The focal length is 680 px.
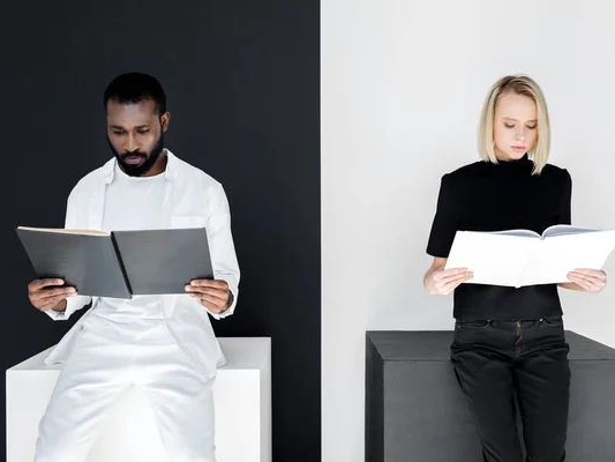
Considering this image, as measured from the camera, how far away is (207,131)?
9.66ft

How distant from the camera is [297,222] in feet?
9.78

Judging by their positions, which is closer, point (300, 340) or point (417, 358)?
point (417, 358)

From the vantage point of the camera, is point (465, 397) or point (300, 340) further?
point (300, 340)

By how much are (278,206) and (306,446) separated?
1.07 meters

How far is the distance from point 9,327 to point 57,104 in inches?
39.2

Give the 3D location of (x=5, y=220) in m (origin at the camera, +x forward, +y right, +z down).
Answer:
(2.95, -1.32, -0.05)

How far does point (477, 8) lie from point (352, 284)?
1333 mm

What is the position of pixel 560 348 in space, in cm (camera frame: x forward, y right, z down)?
(222, 82, 38)

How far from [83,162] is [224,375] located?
4.14 feet

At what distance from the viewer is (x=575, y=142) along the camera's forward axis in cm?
302

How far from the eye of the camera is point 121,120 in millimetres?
2129

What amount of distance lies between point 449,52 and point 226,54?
975 mm

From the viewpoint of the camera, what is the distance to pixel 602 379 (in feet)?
7.65

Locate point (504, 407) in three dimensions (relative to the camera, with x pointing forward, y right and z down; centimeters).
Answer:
(210, 61, 54)

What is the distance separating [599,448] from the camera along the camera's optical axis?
2.32 meters

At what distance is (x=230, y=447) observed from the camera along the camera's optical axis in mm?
2231

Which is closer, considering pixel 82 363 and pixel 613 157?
pixel 82 363

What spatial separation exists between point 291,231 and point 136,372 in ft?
3.67

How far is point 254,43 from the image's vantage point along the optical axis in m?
2.96

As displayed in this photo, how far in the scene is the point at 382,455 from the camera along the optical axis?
242cm
